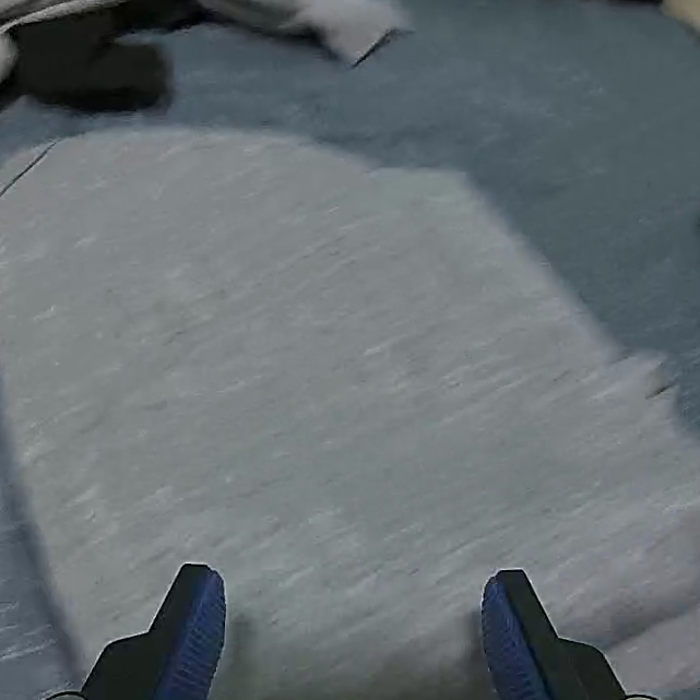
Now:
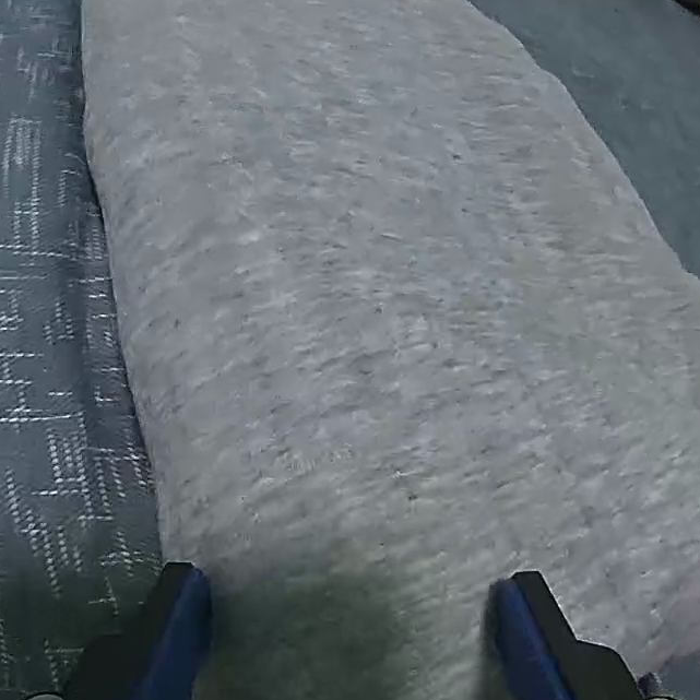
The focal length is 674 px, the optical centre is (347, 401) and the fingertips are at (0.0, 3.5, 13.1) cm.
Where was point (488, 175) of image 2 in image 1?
[332, 337]
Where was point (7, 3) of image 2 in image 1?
out of view
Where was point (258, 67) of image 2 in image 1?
[114, 332]
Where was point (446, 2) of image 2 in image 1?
[299, 161]
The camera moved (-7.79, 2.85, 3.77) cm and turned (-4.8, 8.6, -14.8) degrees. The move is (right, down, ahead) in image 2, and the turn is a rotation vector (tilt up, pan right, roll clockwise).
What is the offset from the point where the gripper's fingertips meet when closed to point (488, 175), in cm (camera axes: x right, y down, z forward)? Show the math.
Same point in image 1: (332, 337)
Lens distortion: large, but it mostly cancels out here
Without the rotation = (332, 337) rotated by (4.8, -8.6, 14.8) degrees = (255, 264)
Parallax in x = 255 - 488 = -233 px
Pixels from centre = 255 - 347 = -92 px
Depth = (focal length * move right - pixels from centre * move ahead) / parallax = (674 * (-7.79) - (-92) * 3.77) / (-233) = (-5250.46 - (-346.84)) / (-233) = -4903.62 / (-233) = 21.0 cm
Right of the camera ~ 4.7 cm
Down from the camera ~ -7.5 cm
From the fingertips = (right, down, depth) - fingertips = (4.7, -7.5, 21.0) - (0.0, 3.5, 13.1) = (4.7, -11.0, 7.9) cm
Between the fingers? no
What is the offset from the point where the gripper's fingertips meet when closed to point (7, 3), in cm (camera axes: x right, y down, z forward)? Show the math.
Same point in image 1: out of view, so can't triangulate
Depth by eye ~ 18.9 cm
Right of the camera ~ -12.3 cm
Down from the camera ~ -14.4 cm
From the fingertips = (right, down, depth) - fingertips = (-12.3, -14.4, 18.9) - (0.0, 3.5, 13.1) = (-12.3, -17.9, 5.8) cm
Between the fingers? no
